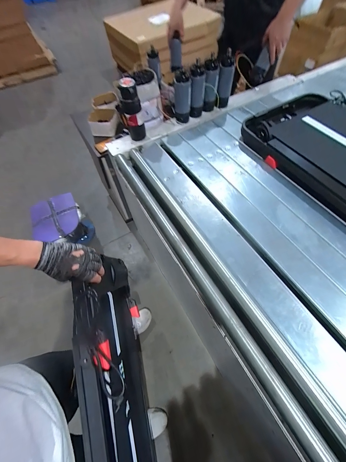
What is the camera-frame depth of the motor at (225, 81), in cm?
102.0
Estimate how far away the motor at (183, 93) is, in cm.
97.9
